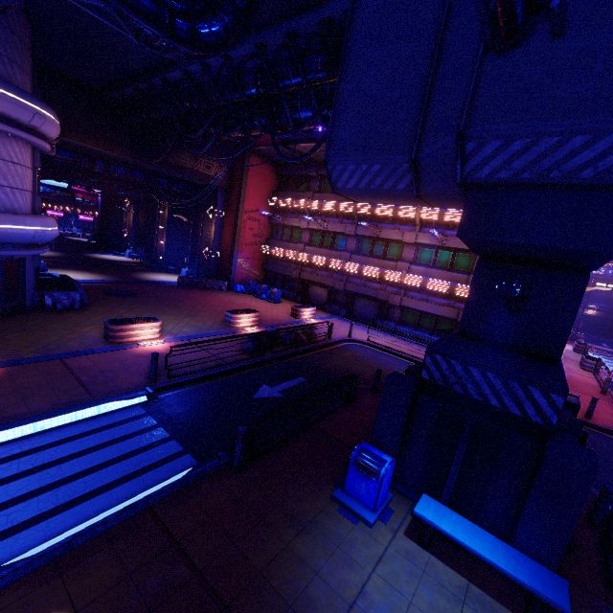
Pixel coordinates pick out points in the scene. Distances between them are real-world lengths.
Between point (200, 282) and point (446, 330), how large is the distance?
2099 centimetres

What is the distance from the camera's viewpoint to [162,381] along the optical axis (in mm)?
10766

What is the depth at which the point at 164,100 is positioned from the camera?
17.1m

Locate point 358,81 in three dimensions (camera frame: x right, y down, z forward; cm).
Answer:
(150, -644, 878)

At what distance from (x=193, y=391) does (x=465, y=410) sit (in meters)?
8.59

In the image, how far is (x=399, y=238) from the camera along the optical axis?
2284 centimetres

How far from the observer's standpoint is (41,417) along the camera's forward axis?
26.2 ft

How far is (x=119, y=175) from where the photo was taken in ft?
81.8

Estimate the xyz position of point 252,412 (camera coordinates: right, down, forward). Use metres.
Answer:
(-1.80, 3.53, 10.22)

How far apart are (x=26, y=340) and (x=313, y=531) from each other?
13.0 m

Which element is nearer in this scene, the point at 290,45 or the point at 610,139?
the point at 610,139

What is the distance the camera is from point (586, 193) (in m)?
5.58

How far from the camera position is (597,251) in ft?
18.2

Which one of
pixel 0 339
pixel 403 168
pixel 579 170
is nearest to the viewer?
pixel 579 170

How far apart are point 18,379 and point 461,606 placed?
12.5 meters

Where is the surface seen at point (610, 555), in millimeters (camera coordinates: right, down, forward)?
(6763, 5528, 6816)

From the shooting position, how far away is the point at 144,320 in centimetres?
1434

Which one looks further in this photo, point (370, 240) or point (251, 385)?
point (370, 240)

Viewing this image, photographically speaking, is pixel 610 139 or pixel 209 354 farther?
pixel 209 354

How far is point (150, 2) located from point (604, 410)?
24189mm

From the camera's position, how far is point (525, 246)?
6.22 metres

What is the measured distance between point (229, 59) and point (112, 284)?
713 inches

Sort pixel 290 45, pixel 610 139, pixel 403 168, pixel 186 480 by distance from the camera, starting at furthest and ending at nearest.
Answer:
1. pixel 290 45
2. pixel 403 168
3. pixel 186 480
4. pixel 610 139
